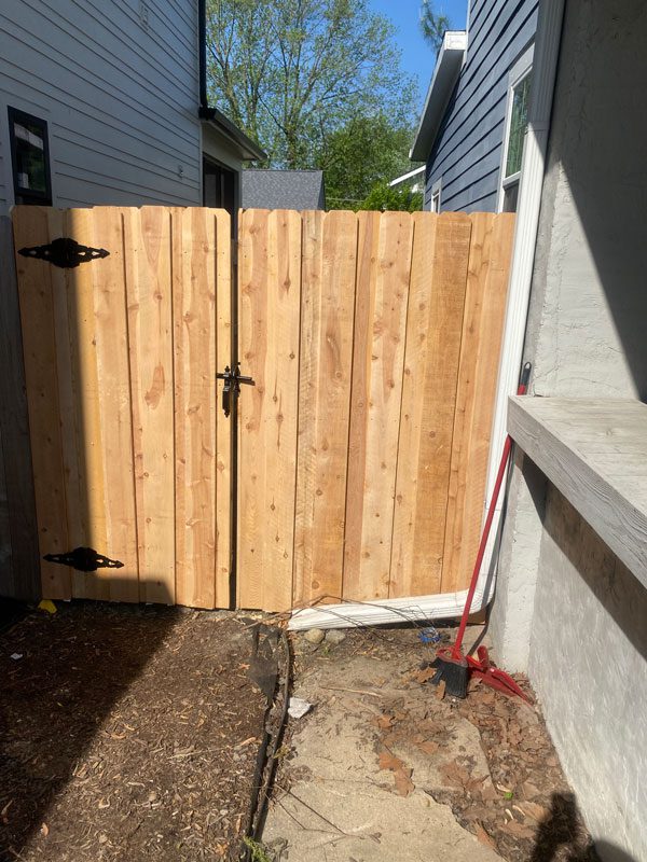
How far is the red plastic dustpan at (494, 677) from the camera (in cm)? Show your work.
Endpoints: (479, 646), (529, 703)
True size: about 34.2 cm
Apparent size = sqrt((529 - 479)^2 + (703 - 646)^2) = 76 px
Focal length: about 640 px
Distance from the camera = focal length * true size / apparent size = 640 * 34.2 / 76 = 288.0 cm
